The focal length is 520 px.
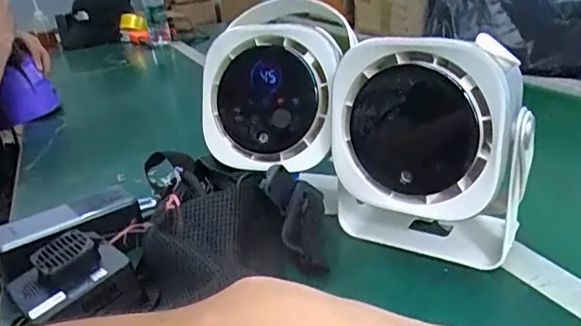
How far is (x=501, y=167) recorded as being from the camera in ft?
1.289

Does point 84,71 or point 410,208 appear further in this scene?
point 84,71

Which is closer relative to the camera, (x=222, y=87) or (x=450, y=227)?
(x=450, y=227)

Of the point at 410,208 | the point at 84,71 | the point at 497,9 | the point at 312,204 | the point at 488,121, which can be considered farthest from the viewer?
the point at 84,71

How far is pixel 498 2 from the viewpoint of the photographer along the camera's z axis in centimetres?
109.7

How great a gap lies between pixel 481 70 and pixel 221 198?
9.48 inches

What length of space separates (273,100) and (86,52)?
1.017 meters

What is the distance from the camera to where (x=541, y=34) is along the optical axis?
101.4 centimetres

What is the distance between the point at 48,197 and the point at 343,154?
1.379ft

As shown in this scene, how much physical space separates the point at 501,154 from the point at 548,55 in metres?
0.723

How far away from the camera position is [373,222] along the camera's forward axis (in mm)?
515

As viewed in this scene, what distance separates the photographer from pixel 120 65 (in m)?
1.256

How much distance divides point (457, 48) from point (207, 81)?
1.121 ft

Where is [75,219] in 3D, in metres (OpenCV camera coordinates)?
(-0.197, 0.052, 0.475)

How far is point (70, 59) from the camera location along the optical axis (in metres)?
1.293

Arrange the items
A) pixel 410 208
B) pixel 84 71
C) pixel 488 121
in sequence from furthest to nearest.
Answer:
pixel 84 71, pixel 410 208, pixel 488 121

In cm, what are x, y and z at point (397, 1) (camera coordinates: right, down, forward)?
(28.0, -42.3, 135.9)

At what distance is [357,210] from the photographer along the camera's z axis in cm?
51.6

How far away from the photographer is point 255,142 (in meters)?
0.524

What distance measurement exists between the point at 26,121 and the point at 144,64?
0.550m

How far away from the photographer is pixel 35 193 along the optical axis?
2.220ft

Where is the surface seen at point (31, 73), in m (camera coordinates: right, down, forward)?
(-0.418, -0.144, 0.838)

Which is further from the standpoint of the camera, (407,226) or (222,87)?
(222,87)
